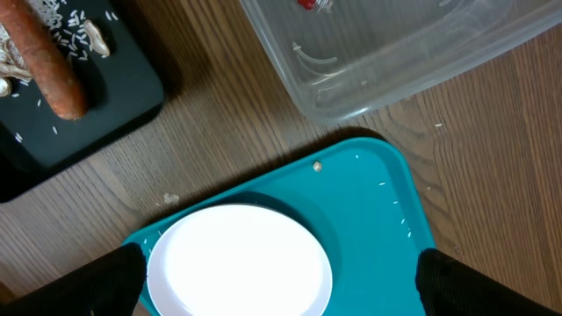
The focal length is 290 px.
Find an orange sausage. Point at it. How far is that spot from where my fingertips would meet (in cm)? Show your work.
Where the fingertips would meet: pixel (280, 260), depth: about 9.5 cm
Orange sausage: pixel (54, 75), depth: about 21.4 cm
Ahead = object depth - fingertip depth = 21.4 - 9.5 = 11.9 cm
Right of the fingertips: about -17.3 cm
Down from the fingertips: about -9.8 cm
Straight-line distance = sqrt(ahead^2 + right^2 + down^2) = sqrt(11.9^2 + (-17.3)^2 + (-9.8)^2) = 23.2 cm
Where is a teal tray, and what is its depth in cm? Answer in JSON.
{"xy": [352, 201], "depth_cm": 28.3}
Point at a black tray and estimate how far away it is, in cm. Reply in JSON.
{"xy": [119, 79], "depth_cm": 23.9}
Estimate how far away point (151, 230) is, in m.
0.278
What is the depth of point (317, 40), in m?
0.235
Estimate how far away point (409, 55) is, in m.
0.240
